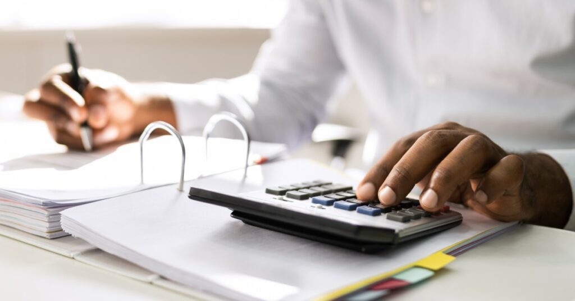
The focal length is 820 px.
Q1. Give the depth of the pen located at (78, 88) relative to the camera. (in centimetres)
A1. about 88.8 cm

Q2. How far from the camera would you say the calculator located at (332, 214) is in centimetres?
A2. about 56.1 cm

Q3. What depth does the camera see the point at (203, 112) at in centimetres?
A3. about 97.8 cm

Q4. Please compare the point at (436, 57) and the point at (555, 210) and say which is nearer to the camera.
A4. the point at (555, 210)

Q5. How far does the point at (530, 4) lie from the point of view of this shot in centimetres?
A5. about 88.2 cm

